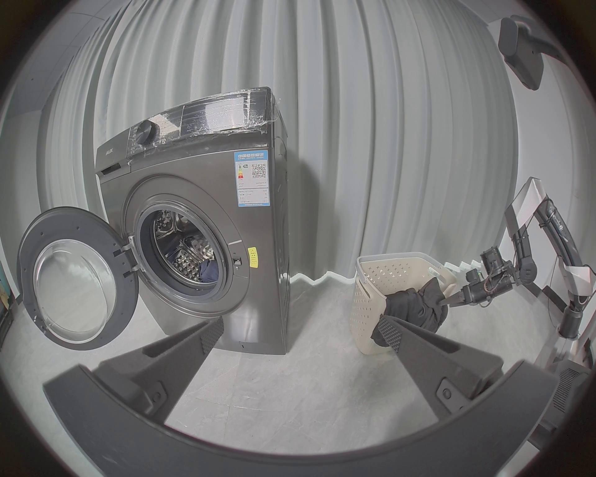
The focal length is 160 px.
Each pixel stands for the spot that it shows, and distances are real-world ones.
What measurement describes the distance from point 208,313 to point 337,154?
91.5 centimetres

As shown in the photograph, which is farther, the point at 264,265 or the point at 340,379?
the point at 340,379

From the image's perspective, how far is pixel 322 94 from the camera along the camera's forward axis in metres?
0.589

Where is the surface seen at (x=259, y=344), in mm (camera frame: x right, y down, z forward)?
(-142, 392, 520)

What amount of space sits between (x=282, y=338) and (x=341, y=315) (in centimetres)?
38.4

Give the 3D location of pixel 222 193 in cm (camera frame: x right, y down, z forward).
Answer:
(-15.3, -9.3, 30.6)

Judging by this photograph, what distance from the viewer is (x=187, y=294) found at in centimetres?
45.1

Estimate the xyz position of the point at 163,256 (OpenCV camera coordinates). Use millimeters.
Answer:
(-481, 68, 471)

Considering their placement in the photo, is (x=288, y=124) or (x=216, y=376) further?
(x=288, y=124)

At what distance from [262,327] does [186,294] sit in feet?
0.908

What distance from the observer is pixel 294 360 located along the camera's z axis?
54.7 centimetres

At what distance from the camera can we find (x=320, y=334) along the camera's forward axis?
66.0 centimetres

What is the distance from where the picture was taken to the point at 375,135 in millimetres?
721

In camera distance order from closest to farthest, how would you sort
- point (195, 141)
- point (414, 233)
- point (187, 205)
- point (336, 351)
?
point (195, 141)
point (187, 205)
point (336, 351)
point (414, 233)

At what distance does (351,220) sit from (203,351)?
89.6cm

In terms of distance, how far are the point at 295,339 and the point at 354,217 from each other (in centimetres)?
68.4

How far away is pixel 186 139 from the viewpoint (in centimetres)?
25.1

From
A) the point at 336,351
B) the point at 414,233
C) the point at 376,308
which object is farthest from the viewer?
the point at 414,233

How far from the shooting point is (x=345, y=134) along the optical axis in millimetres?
727

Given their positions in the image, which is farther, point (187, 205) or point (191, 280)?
point (191, 280)

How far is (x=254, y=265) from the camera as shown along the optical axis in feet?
1.226

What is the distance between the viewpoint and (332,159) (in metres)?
0.762

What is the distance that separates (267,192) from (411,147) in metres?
0.926
